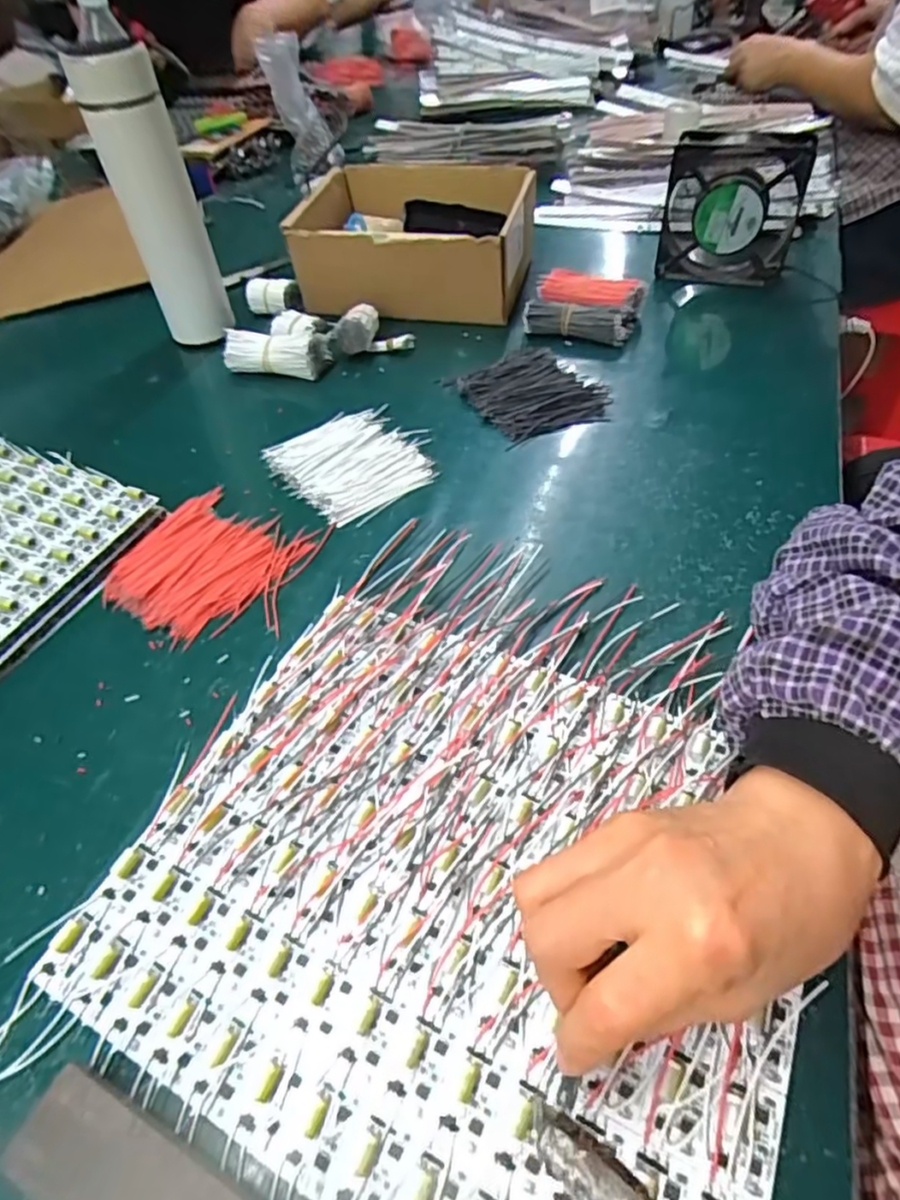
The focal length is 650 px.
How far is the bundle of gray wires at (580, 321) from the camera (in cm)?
59.3
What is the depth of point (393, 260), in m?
0.616
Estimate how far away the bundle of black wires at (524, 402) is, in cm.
54.0
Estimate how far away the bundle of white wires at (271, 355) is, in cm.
59.2
